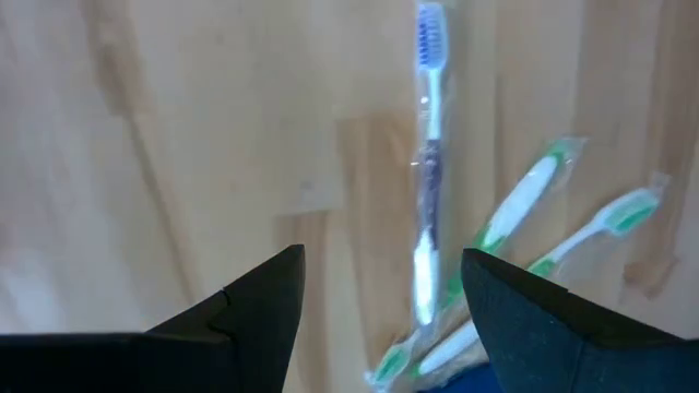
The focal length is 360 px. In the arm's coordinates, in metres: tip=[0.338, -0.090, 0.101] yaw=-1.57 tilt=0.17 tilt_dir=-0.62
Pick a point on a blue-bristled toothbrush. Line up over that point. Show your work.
Blue-bristled toothbrush: at (427, 164)
Where the gripper would land: (355, 199)
Offset right in the image ≈ 0.040 m
Offset up in the image ≈ 0.019 m
Image right, in the arm's axes = (cos(yaw), sin(yaw)) = (cos(-1.57), sin(-1.57)) = (0.001, -1.000)
Image up, in the arm's axes = (-sin(yaw), cos(yaw)) = (1.000, 0.001)
Move = offset right × image right + offset up × image up = 0.040 × (0.001, -1.000) + 0.019 × (1.000, 0.001) = (0.019, -0.040) m
Target = tip + move = (0.338, -0.090) + (0.019, -0.040) = (0.357, -0.130) m
Length of the move = √(0.019² + (-0.040)²) = 0.044 m
Lined up to begin with (within 0.02 m)? 0.044 ≥ 0.02, so no
